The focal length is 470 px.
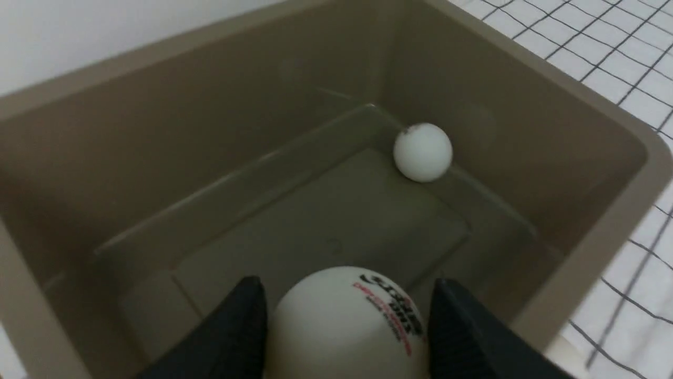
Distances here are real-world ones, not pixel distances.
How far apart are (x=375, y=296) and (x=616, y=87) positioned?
493 millimetres

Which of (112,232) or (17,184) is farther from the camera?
(112,232)

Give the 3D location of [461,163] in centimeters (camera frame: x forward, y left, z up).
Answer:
(34.5, -8.9, 2.3)

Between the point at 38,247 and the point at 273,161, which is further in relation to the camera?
the point at 273,161

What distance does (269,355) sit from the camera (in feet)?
0.356

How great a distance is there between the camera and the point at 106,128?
0.761ft

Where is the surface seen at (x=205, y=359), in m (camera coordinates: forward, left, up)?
(0.080, 0.022, -0.028)

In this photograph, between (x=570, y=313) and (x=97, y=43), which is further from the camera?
(x=97, y=43)

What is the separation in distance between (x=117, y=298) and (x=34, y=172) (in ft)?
0.248

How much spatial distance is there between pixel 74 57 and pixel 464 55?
0.231 m

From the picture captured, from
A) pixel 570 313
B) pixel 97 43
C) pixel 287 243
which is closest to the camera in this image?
pixel 570 313

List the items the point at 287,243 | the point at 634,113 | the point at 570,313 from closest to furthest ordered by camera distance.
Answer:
the point at 570,313
the point at 287,243
the point at 634,113

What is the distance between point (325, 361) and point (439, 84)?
273 millimetres

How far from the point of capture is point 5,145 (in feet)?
0.655

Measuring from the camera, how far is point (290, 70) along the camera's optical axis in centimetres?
29.3

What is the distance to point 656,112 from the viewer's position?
473 millimetres

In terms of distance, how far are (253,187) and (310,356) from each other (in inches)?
8.77

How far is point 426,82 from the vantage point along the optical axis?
1.122ft

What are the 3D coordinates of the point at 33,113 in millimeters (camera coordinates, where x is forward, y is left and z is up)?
(204, 131, 35)

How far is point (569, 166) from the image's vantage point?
0.957 ft

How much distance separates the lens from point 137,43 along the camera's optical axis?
0.830 ft

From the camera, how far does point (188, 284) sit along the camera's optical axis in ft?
0.861

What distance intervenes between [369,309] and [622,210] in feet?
0.585
